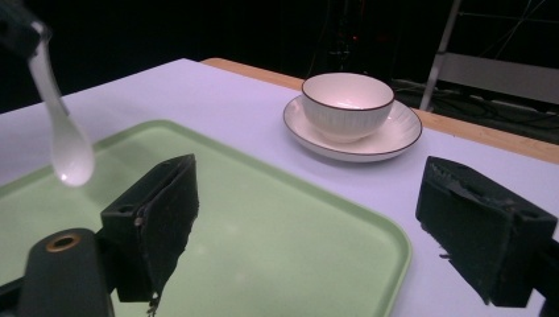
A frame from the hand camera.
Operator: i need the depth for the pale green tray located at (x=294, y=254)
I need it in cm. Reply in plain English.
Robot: That's 24.6 centimeters.
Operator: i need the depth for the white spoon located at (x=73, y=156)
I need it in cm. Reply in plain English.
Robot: That's 25.9 centimeters.
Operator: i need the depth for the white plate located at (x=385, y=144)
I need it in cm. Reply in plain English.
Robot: That's 36.6 centimeters.
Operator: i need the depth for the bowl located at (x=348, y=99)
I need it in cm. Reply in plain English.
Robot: That's 39.8 centimeters.
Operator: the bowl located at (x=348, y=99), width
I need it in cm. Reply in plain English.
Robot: Around 10.2 centimeters, I'd say.
